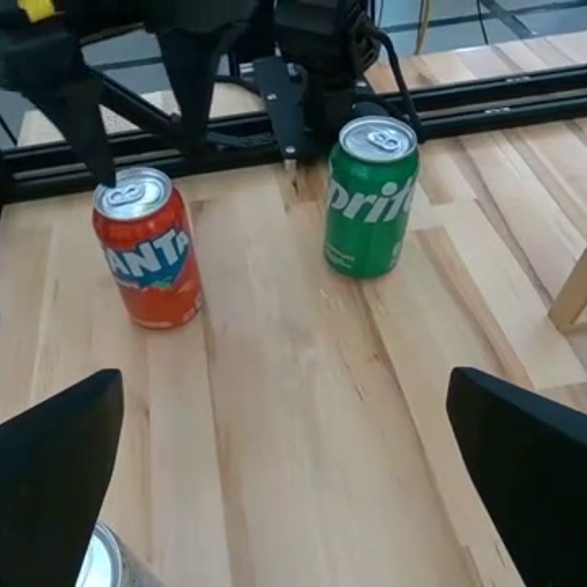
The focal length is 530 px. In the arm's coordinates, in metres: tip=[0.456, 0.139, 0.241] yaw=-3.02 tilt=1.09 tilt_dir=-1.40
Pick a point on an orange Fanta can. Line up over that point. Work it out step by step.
Orange Fanta can: at (150, 247)
Where the gripper would land: below the image
Offset right in the image ≈ -0.087 m
Offset up in the image ≈ 0.208 m
Image right, in the arm's axes = (cos(yaw), sin(yaw)) = (cos(-3.02), sin(-3.02)) = (-0.993, -0.121)
Image up, in the arm's axes = (-sin(yaw), cos(yaw)) = (0.121, -0.993)
Move = offset right · image right + offset up · image up = -0.087 · (-0.993, -0.121) + 0.208 · (0.121, -0.993) = (0.112, -0.196) m
Goal = tip + move = (0.456, 0.139) + (0.112, -0.196) = (0.568, -0.057) m
Distance to move = √(0.112² + (-0.196)²) = 0.226 m
Lined up before the move (within 0.02 m)? 0.226 ≥ 0.02, so no
